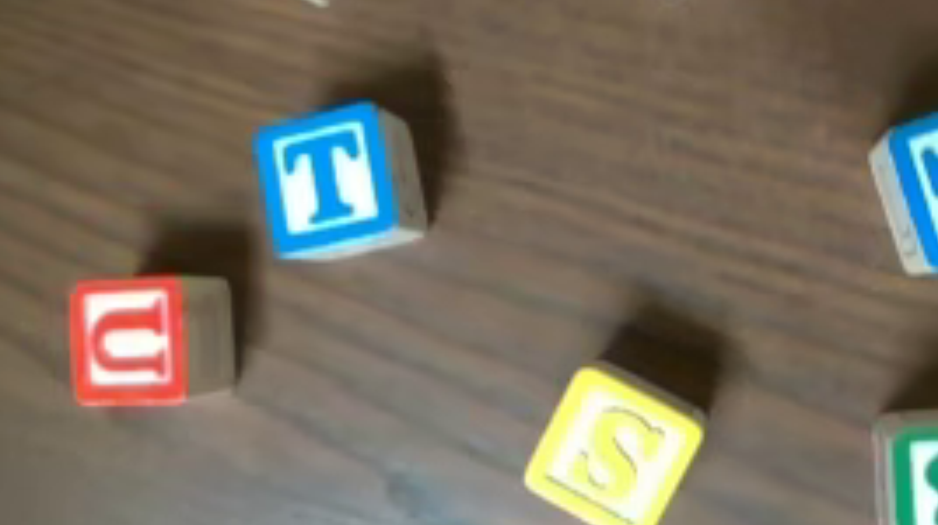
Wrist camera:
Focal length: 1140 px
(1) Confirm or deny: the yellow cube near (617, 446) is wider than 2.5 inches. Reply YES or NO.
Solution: NO
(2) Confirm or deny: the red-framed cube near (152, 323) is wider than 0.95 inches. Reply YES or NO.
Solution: YES
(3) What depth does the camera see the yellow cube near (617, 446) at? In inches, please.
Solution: roughly 9.6 inches
